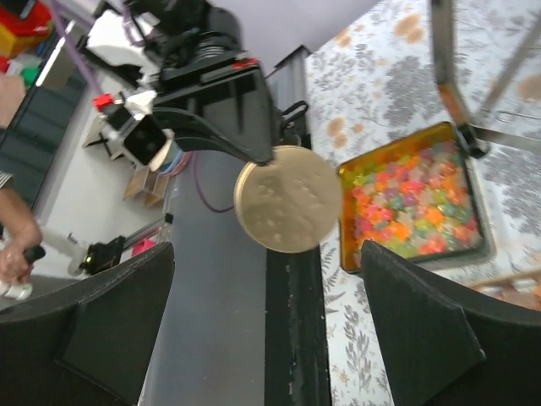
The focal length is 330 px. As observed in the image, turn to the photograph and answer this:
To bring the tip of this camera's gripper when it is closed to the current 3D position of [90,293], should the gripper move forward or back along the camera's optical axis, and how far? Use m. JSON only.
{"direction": "back", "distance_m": 0.062}

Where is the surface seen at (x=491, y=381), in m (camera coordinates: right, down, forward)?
(0.043, 0.034, 0.064)

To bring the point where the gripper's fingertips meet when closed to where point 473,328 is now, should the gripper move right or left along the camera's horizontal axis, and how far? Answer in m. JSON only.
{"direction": "right", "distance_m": 0.043}

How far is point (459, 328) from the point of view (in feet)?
0.240

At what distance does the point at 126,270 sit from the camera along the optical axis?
0.346 ft

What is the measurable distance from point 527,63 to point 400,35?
242 millimetres

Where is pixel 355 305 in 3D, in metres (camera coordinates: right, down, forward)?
(0.118, 0.138, 0.461)

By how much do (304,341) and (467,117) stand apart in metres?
0.369

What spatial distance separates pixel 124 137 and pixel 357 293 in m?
0.355

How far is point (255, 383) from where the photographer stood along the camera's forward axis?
53.0 cm

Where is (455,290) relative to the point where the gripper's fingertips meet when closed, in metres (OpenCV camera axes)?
(0.052, 0.004, -0.059)

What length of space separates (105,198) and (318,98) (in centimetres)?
207.1

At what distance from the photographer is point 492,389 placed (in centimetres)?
6.5

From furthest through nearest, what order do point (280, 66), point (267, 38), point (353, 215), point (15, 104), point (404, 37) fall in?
1. point (15, 104)
2. point (280, 66)
3. point (267, 38)
4. point (404, 37)
5. point (353, 215)

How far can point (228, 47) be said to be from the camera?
312mm

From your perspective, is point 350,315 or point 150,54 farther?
point 350,315

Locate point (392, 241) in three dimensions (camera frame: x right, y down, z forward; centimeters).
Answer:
(16.3, 4.6, 44.5)

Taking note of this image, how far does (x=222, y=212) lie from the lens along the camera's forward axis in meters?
0.792

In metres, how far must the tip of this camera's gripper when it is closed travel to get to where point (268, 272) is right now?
0.468

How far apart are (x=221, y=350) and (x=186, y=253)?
11.70 inches

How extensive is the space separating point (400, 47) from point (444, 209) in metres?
0.337

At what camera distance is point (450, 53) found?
1.010 ft

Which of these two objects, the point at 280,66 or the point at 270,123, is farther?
the point at 280,66

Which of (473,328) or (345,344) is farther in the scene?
(345,344)

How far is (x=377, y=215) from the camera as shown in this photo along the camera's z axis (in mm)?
478

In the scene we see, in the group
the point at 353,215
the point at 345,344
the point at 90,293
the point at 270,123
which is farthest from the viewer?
the point at 353,215

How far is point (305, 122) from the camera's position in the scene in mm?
697
